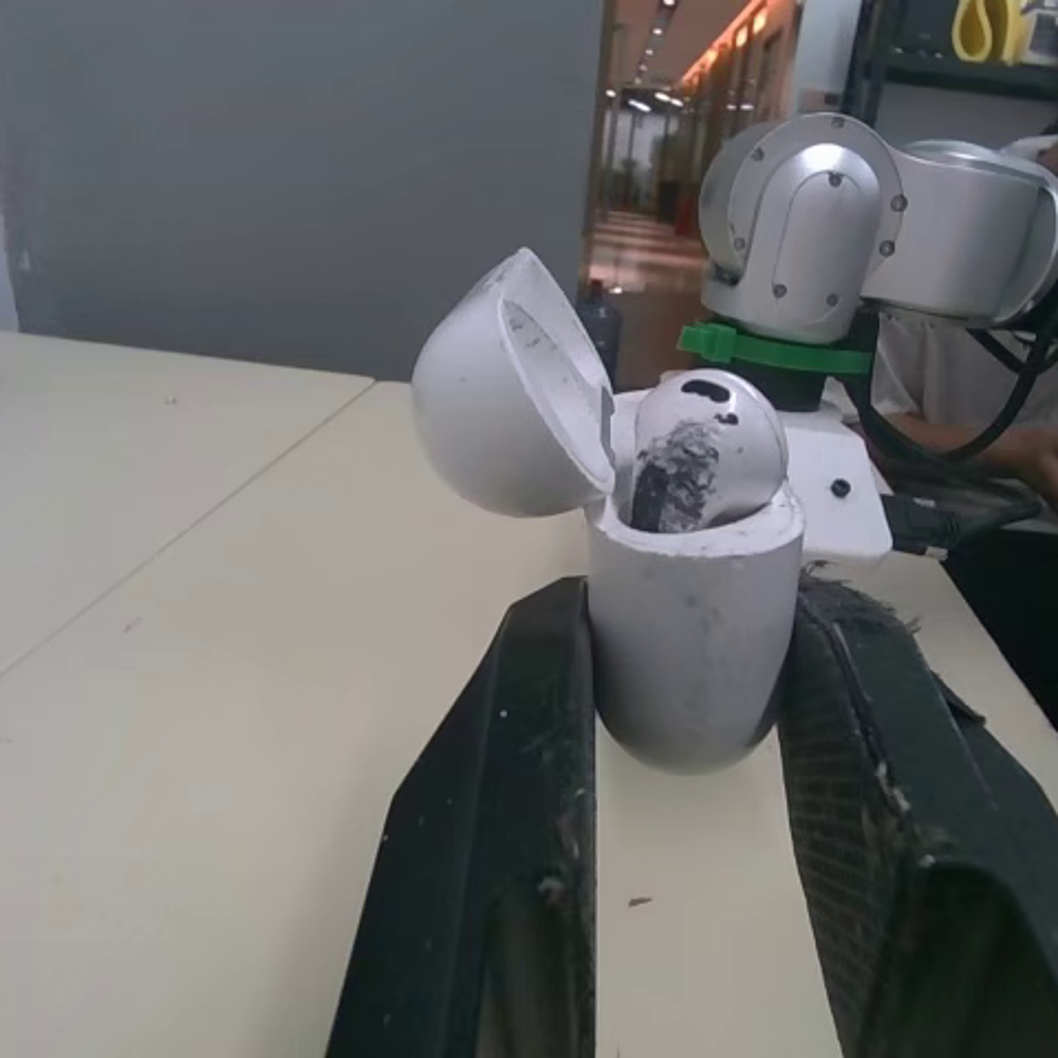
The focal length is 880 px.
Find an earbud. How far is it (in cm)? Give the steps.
Pixel: (713, 450)
Edges: (638, 451), (785, 451)
Size in pixels = 785 - 638 = 147 px
Actual size ≈ 1.4 cm
Distance = focal length * actual size / size in pixels = 880 * 1.4 / 147 = 8.4 cm
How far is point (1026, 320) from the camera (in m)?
0.318
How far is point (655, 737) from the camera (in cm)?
8.4
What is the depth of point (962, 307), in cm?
29.7
